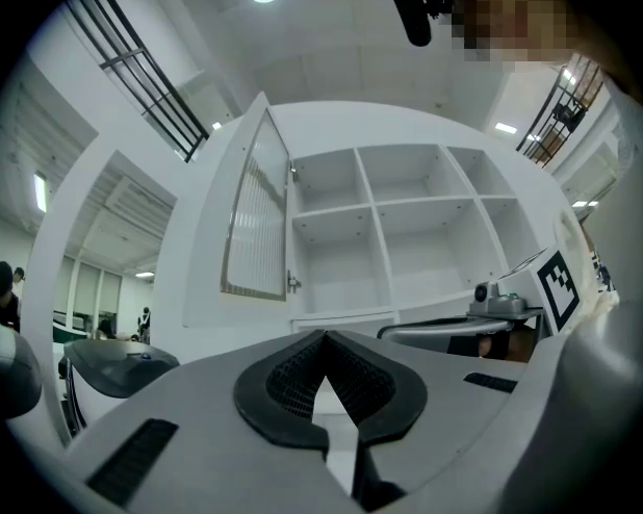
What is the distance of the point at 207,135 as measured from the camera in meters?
1.605

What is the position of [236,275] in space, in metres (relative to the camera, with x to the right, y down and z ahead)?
(-0.130, 0.028, 0.223)

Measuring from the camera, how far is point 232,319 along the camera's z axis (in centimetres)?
19.6

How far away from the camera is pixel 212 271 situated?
0.581 feet

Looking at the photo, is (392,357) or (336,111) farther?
(336,111)

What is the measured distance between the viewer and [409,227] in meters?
0.606

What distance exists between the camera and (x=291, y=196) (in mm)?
533

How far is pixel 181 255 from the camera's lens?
88.9cm

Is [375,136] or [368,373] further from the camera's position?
[375,136]

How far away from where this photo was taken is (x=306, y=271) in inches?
24.43

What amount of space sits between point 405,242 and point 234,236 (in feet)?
2.177

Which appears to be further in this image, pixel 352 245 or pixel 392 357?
pixel 352 245

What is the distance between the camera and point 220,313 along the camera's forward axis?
17.6 cm

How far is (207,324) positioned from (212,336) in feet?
1.763

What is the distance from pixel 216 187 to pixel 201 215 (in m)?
0.057

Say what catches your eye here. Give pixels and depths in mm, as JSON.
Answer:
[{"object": "shelves", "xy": [401, 229], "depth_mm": 625}, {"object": "door", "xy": [258, 223], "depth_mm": 306}]

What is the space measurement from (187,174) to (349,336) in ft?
6.874

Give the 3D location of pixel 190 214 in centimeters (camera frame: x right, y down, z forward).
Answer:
(-103.4, -33.1, 101.0)
